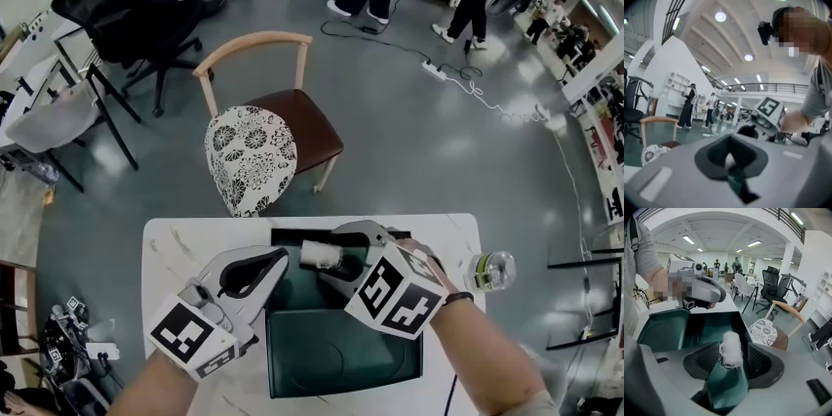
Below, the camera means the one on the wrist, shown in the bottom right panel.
Prompt: What's the distance to point (710, 263) from the camera position?
[A] 4.83 m
[B] 10.28 m
Response: [A] 4.83 m

Prompt: Give me the range from the camera to point (716, 268).
[A] 3.17 m
[B] 4.83 m
Response: [A] 3.17 m

Prompt: What's the camera depth reading for point (700, 259)?
[A] 4.45 m
[B] 1.70 m
[C] 7.19 m
[D] 2.75 m
Response: [A] 4.45 m

